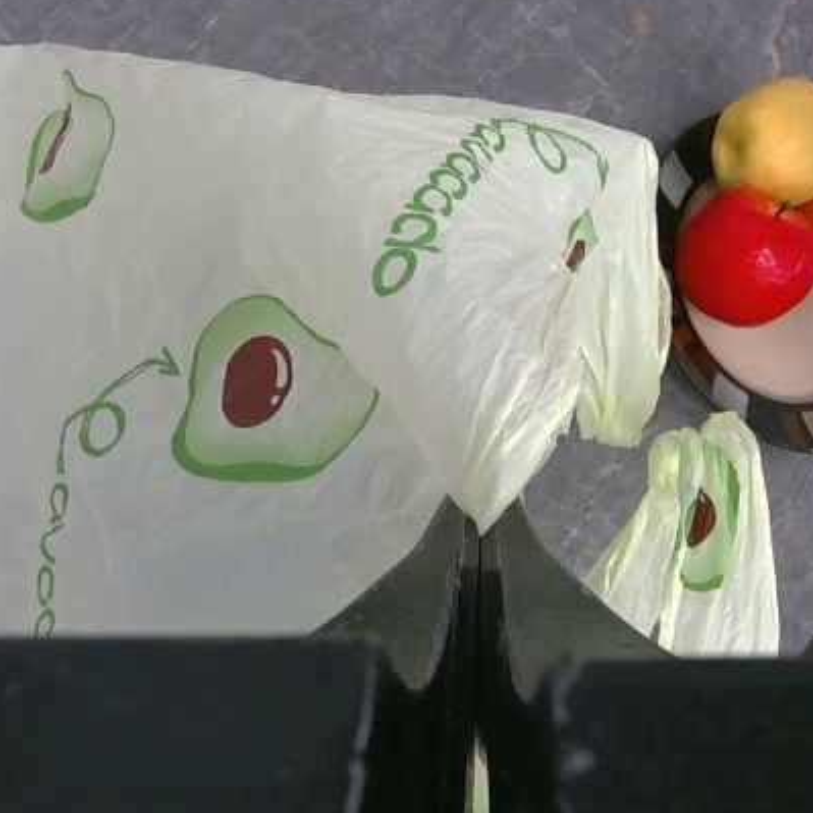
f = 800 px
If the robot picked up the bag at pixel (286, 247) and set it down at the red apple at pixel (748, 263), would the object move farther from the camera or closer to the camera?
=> Farther.
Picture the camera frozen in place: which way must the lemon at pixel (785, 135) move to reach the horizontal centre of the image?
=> Left.
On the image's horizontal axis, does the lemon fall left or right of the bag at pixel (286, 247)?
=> Right.
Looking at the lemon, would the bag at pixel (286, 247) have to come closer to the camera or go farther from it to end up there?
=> Farther.
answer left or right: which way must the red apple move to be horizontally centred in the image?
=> Left.
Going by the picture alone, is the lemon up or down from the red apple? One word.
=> Up.
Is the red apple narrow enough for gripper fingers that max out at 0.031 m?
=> No.
